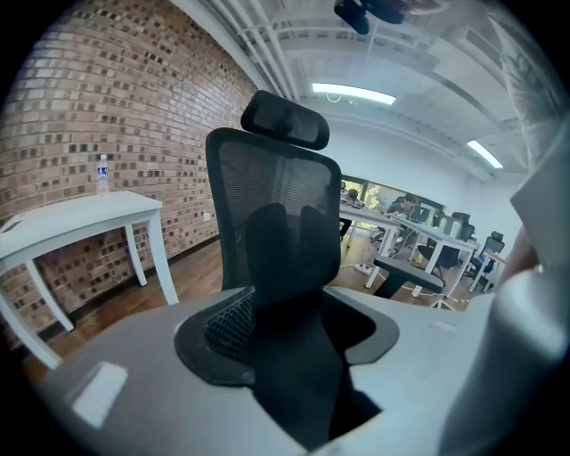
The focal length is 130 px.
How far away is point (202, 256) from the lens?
1.318 m

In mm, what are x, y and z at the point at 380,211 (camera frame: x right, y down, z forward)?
(2406, -306, 2974)

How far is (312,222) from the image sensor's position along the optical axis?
1.483ft

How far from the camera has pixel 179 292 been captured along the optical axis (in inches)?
32.04

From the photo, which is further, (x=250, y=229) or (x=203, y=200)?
(x=203, y=200)

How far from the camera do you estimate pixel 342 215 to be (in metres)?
1.092

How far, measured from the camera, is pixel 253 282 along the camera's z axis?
1.129 ft

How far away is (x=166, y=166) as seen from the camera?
82.8 cm

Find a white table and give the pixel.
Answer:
(81, 223)

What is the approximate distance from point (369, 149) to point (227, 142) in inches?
135.62

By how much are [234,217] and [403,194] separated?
4.003 m

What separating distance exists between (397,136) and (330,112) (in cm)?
179.2

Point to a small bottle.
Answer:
(103, 175)

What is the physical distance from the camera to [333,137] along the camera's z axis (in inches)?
106.88

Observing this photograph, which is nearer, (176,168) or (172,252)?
(176,168)

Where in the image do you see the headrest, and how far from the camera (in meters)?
(286, 119), 0.412 meters

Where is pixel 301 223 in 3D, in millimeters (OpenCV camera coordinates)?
(51, 1, 430)

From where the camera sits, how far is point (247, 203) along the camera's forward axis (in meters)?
0.347

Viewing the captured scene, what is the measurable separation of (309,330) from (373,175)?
350.8 centimetres

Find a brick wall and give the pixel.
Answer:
(107, 97)

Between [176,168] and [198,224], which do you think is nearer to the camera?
[176,168]
